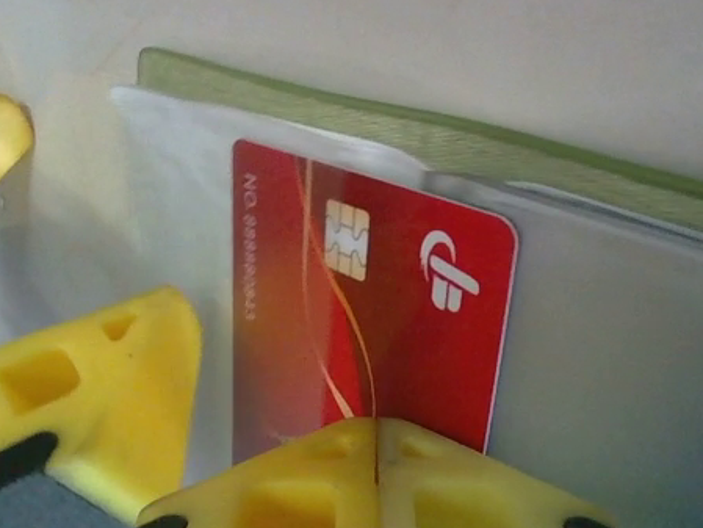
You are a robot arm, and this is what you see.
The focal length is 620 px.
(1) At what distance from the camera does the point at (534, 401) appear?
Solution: 8.7 cm
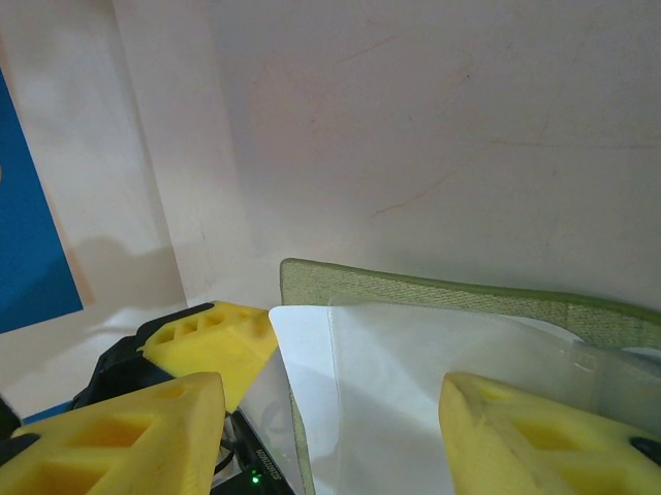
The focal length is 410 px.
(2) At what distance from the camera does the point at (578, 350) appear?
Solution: 7.8 cm
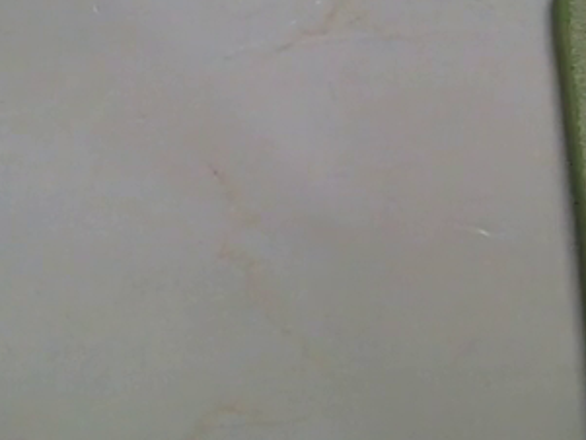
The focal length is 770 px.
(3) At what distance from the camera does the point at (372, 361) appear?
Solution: 10.6 cm
